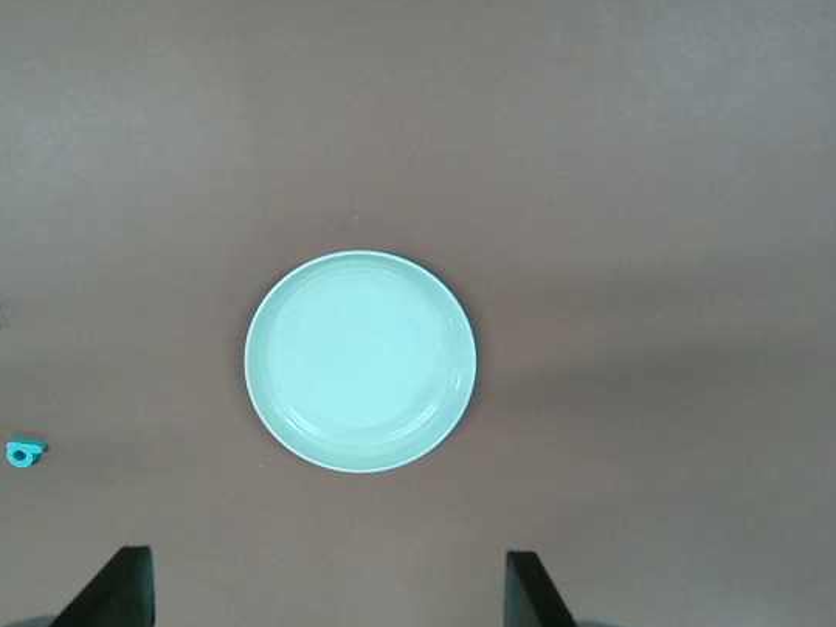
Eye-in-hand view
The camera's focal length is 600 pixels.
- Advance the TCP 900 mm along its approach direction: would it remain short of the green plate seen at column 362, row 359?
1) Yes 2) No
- 2
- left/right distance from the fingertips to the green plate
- 4 mm to the right
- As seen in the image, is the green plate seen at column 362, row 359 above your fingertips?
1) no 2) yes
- 2
